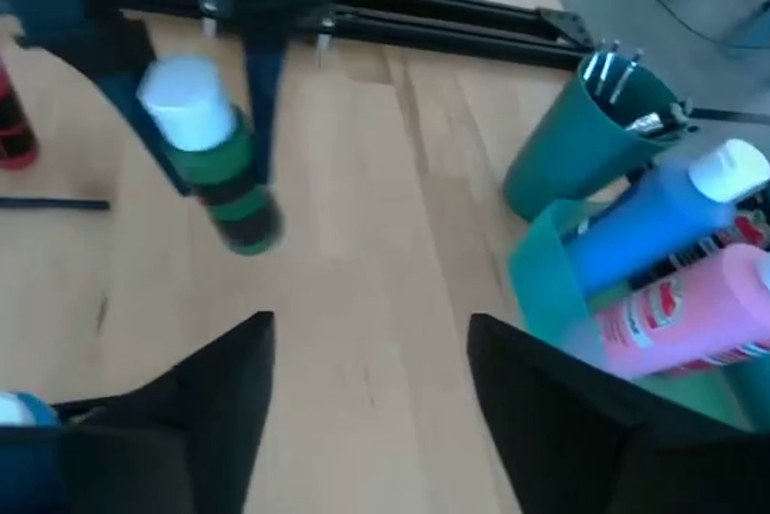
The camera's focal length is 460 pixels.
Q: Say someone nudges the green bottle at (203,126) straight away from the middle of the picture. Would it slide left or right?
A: Left.
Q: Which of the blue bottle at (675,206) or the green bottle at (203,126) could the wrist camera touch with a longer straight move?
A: The blue bottle.
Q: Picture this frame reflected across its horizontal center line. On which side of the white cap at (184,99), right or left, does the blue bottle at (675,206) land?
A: Right.
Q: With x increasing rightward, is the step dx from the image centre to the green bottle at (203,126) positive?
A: No.
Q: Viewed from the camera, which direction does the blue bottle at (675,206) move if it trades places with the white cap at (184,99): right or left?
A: Left.
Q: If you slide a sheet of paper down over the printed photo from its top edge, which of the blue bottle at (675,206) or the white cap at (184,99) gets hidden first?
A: The white cap.
